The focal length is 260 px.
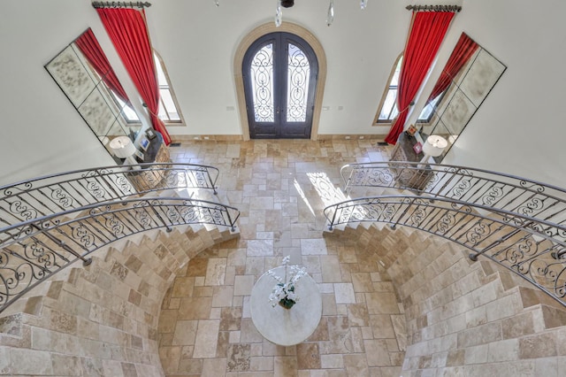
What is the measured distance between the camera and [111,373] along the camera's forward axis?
8.66ft

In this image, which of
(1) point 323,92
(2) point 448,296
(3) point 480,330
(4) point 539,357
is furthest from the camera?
(1) point 323,92

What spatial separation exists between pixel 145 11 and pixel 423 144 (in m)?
5.64

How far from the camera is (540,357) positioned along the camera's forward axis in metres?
2.00

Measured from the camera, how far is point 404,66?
201 inches

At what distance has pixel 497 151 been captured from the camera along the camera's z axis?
3756mm

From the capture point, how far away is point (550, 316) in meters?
2.13

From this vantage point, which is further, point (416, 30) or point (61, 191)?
point (416, 30)

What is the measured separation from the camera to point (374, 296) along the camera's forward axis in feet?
13.7

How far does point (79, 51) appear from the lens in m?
3.93

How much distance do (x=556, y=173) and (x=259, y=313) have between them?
4002 millimetres

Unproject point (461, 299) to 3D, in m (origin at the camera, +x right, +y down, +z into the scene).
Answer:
(2.05, 1.28, 3.00)

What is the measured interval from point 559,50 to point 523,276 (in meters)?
2.56

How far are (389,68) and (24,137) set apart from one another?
5931 mm

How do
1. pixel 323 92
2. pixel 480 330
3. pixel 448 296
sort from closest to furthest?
pixel 480 330 < pixel 448 296 < pixel 323 92

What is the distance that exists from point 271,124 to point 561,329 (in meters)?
5.69

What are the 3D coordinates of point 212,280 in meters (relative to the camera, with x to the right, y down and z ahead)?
(-1.16, 1.52, 4.32)

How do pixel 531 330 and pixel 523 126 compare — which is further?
pixel 523 126

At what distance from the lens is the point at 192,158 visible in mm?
6219

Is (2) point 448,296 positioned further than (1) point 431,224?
No

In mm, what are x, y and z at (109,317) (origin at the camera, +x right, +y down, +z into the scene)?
(-1996, 1478, 2992)

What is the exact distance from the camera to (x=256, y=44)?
495 cm

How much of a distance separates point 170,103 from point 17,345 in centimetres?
515
